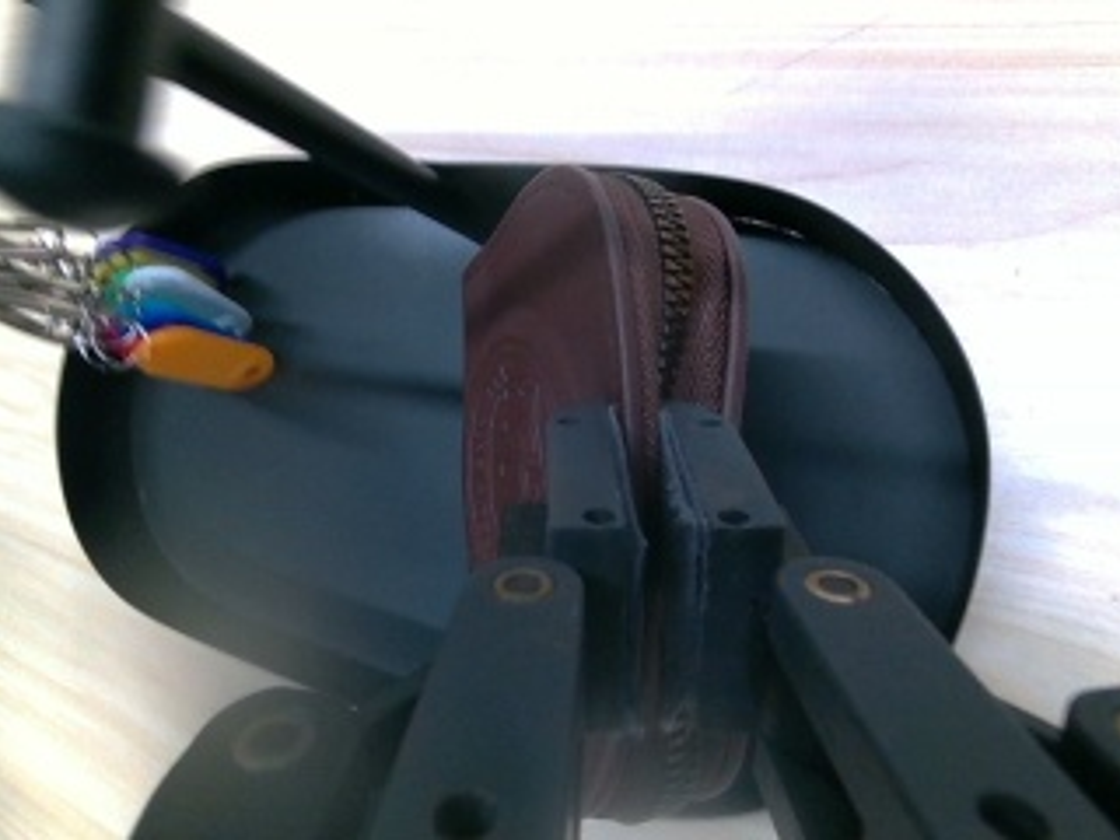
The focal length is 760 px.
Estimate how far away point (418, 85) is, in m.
0.258
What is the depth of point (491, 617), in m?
0.067
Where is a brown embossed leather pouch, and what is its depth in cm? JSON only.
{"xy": [663, 337], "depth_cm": 11.8}
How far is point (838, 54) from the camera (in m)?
0.200
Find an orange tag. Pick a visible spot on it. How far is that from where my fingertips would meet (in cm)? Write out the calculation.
Where the fingertips would meet: at (625, 478), depth ≈ 11.2 cm
Orange tag: at (183, 355), depth ≈ 23.9 cm
Ahead = object depth - fingertip depth = 23.9 - 11.2 = 12.7 cm
Right of the fingertips ≈ -12.9 cm
Down from the fingertips ≈ -2.9 cm
Total distance = sqrt(ahead^2 + right^2 + down^2) = sqrt(12.7^2 + (-12.9)^2 + (-2.9)^2) = 18.3 cm
